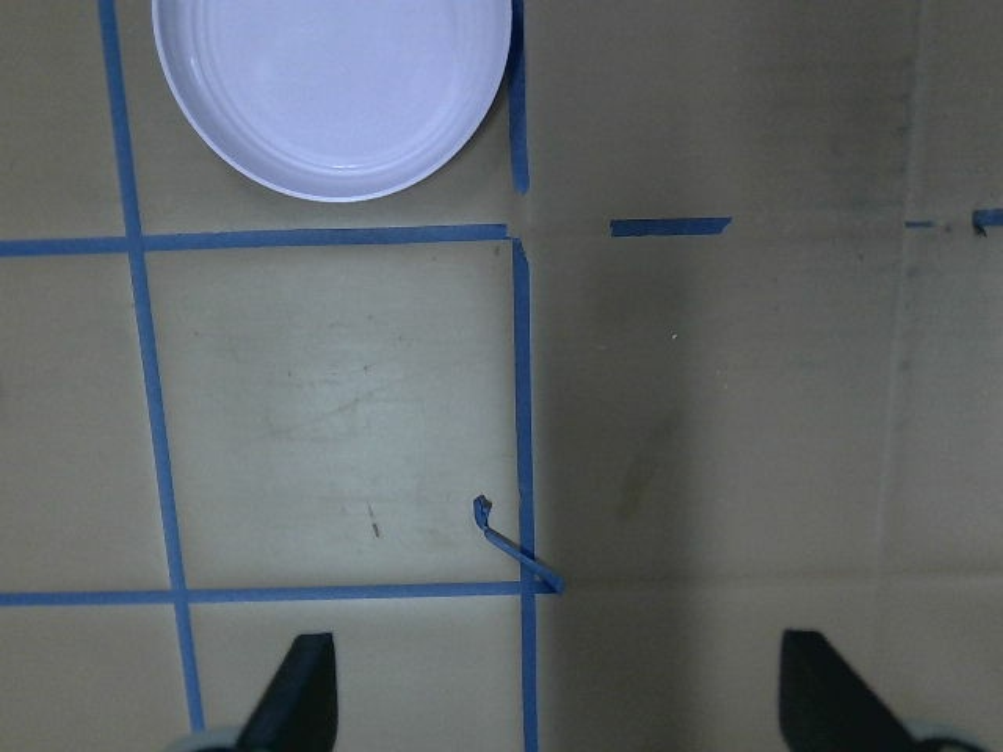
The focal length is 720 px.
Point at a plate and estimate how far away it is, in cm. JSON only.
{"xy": [336, 101], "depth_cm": 42.7}
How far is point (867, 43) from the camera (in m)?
0.425
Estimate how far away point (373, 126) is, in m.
0.429
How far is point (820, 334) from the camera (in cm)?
46.2
